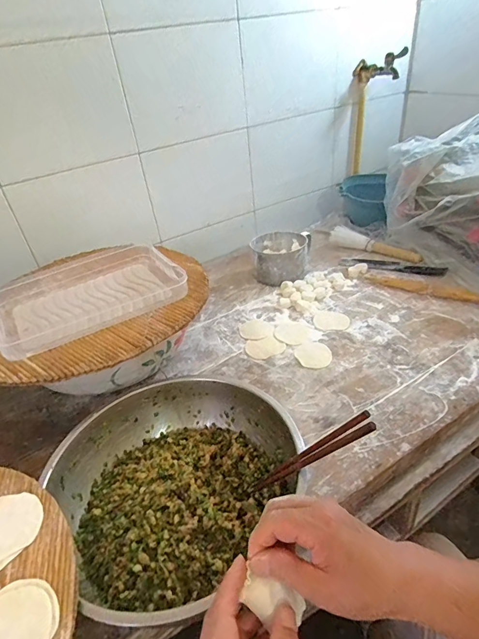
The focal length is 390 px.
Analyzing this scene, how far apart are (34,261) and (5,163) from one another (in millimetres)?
226

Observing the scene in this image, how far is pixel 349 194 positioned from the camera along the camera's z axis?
1140 millimetres

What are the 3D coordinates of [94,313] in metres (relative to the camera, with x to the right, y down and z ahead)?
(-0.239, -0.009, 0.636)

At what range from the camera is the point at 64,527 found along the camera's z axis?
384 millimetres

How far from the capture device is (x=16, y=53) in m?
0.78

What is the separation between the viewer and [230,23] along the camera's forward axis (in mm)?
984

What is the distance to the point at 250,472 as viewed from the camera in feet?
1.71

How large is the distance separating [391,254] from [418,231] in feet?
0.27

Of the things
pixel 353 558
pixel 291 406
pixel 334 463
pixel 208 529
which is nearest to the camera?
pixel 353 558

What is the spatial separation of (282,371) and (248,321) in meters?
0.17

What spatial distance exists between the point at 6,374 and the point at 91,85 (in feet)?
2.23

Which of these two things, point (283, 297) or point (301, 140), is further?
point (301, 140)

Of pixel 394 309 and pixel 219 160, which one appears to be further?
pixel 219 160

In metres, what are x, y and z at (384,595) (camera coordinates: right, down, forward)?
(0.103, 0.195, 0.273)

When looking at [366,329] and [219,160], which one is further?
[219,160]

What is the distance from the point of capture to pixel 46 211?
92.7 centimetres

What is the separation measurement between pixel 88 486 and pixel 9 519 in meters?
0.14

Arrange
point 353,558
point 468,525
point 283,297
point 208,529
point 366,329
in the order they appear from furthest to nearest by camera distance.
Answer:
1. point 468,525
2. point 283,297
3. point 366,329
4. point 208,529
5. point 353,558

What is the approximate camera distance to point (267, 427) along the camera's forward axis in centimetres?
54.4

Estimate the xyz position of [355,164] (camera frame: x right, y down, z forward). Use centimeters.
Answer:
(40.4, -53.6, 133.7)

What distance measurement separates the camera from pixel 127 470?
526mm

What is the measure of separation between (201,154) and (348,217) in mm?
479

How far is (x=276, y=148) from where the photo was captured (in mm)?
1172
